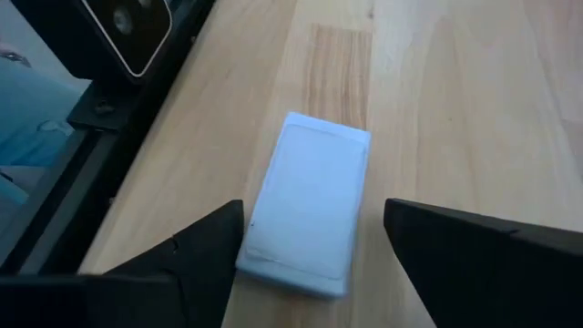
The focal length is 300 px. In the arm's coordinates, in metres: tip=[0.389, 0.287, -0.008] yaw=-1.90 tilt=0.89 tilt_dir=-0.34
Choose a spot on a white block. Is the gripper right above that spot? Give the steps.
White block: at (298, 240)
Going straight down, the gripper lands at: (319, 214)
Offset right in the picture ≈ -0.008 m
Offset up in the picture ≈ -0.014 m
Picture right, in the arm's axes = (cos(yaw), sin(yaw)) = (cos(-1.90), sin(-1.90)) = (-0.323, -0.946)
Picture up, in the arm's axes = (-sin(yaw), cos(yaw)) = (0.946, -0.323)
Move = offset right × picture right + offset up × picture up = -0.008 × (-0.323, -0.946) + (-0.014) × (0.946, -0.323) = (-0.011, 0.012) m
New position = tip + move = (0.389, 0.287) + (-0.011, 0.012) = (0.378, 0.299) m
Length of the move = √((-0.011)² + 0.012²) = 0.016 m
Lined up (within 0.02 m)? 0.016 < 0.02, so yes
